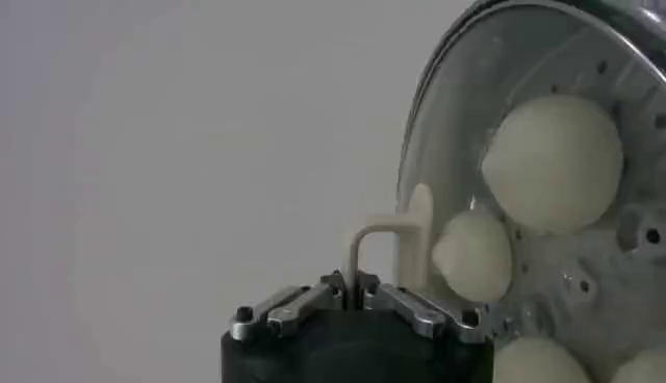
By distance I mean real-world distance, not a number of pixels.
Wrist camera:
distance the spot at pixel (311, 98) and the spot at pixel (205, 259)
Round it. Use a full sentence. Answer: The spot at pixel (311, 98) and the spot at pixel (205, 259) are 11 in apart.
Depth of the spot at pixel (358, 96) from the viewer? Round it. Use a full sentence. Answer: In camera coordinates, the spot at pixel (358, 96) has a depth of 18 in.
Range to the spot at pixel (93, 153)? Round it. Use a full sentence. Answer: The z-distance from the camera to the spot at pixel (93, 153) is 17 in.
